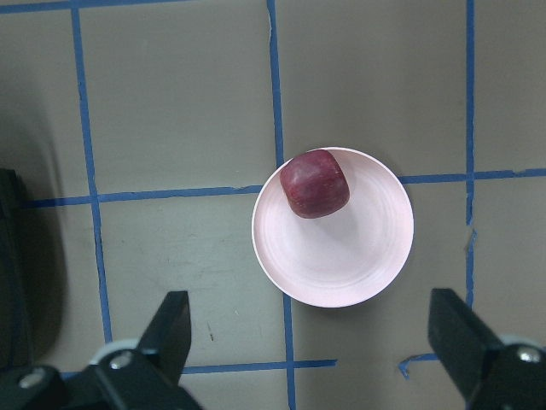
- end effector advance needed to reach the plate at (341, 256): 13.5 inches.
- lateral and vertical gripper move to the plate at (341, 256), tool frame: 2.4 inches right, 4.0 inches down.
